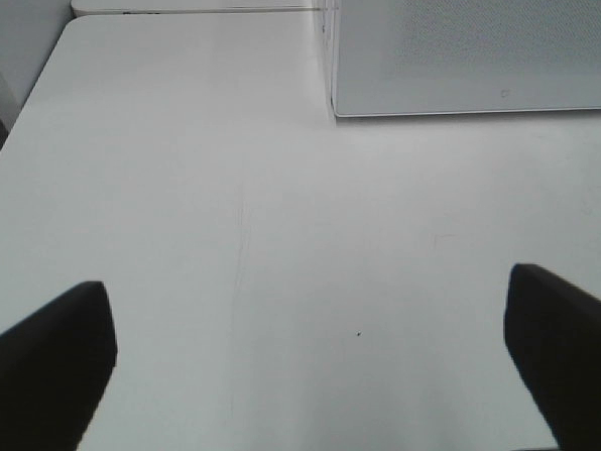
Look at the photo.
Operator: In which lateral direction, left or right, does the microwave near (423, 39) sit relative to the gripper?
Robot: Right.
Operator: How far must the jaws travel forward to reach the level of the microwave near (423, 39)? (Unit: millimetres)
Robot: Approx. 373 millimetres.
